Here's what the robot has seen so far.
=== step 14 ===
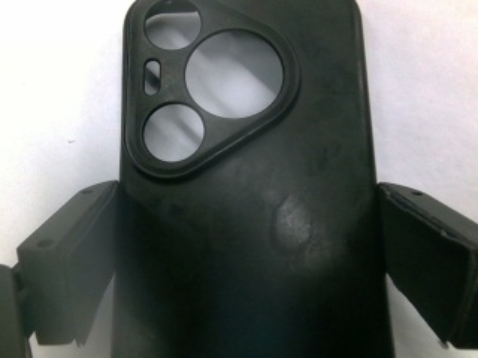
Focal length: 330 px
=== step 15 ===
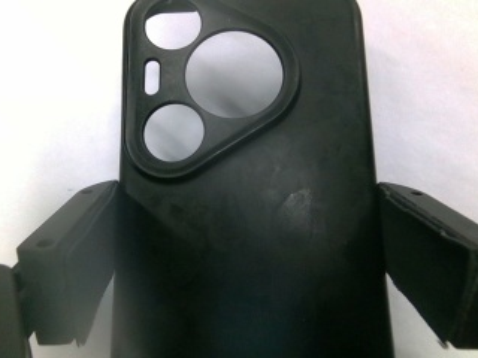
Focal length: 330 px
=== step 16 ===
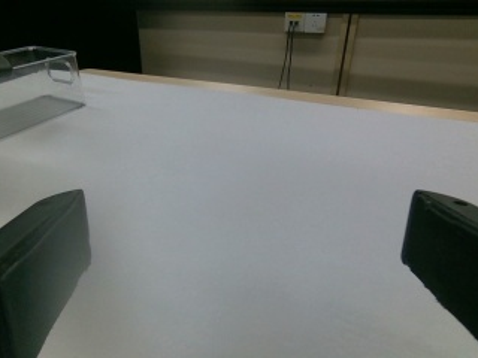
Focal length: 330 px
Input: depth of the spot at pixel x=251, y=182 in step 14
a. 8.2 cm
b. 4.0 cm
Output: a.
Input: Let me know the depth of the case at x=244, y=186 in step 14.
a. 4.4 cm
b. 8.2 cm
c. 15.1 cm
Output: b.
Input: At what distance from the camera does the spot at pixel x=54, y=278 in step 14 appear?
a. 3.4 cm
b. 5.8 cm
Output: b.
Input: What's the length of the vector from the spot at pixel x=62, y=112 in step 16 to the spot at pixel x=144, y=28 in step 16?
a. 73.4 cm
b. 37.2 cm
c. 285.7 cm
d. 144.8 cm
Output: d.
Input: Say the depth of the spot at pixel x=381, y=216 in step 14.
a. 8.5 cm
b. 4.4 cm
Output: a.
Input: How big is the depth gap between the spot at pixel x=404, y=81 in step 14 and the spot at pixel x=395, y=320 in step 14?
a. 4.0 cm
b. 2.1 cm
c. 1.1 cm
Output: b.
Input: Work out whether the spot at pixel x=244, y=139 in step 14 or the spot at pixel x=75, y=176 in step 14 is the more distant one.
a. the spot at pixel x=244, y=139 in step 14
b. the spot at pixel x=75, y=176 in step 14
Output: b.
